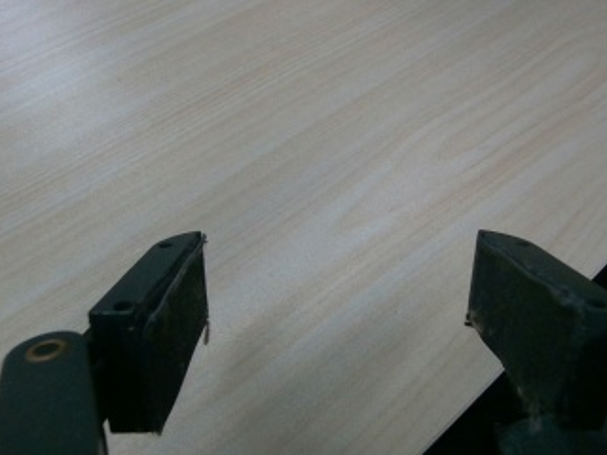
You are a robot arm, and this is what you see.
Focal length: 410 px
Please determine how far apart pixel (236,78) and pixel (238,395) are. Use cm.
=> 13.1 cm
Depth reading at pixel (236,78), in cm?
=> 18.2 cm
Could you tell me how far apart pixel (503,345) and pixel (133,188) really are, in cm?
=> 13.2 cm
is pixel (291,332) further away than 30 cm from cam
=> no
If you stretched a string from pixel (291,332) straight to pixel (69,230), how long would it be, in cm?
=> 8.8 cm
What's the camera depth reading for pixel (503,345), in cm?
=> 8.4 cm
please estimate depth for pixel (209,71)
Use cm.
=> 18.4 cm
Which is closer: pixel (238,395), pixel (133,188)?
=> pixel (238,395)
